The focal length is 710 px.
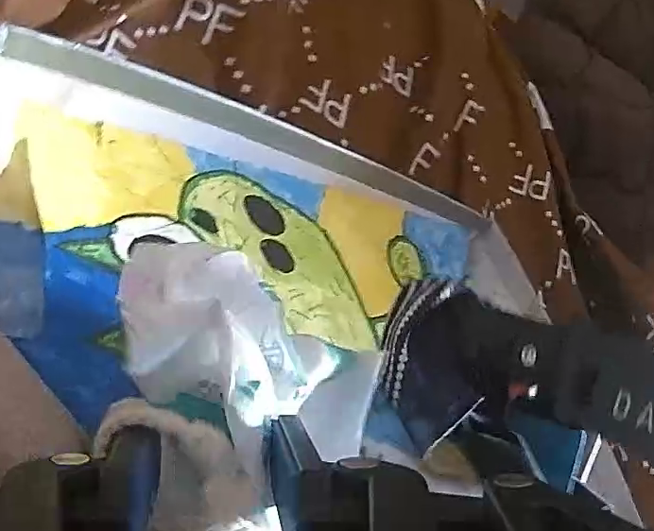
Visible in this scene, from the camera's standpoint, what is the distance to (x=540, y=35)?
746mm

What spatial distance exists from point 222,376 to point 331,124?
30.2cm

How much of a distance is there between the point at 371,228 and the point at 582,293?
0.241 meters

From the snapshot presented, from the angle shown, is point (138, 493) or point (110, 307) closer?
point (138, 493)

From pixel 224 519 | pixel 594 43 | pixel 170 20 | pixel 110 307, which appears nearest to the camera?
pixel 224 519

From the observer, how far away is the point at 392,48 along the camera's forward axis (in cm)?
47.4

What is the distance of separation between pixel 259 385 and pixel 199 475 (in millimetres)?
22

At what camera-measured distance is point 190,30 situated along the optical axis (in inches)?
13.69

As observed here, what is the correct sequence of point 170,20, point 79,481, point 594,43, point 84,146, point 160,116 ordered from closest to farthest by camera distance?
point 79,481, point 84,146, point 160,116, point 170,20, point 594,43

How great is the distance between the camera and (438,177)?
0.485 metres

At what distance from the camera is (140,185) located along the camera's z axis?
29.4cm

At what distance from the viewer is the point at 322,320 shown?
1.092 feet

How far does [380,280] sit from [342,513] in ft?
0.967

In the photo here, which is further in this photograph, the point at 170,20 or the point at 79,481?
the point at 170,20

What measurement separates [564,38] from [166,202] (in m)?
0.596

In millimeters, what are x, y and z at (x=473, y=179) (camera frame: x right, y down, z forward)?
(109, -62, 513)

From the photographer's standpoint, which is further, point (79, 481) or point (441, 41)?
point (441, 41)

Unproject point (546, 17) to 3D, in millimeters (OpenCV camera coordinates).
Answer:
(260, -280, 752)

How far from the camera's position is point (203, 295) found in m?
0.145

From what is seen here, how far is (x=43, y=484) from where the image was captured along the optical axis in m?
0.088

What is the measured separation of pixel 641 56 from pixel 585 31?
70 millimetres

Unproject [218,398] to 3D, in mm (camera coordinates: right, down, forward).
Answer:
(-21, 26, 137)

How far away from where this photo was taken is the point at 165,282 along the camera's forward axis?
5.69 inches
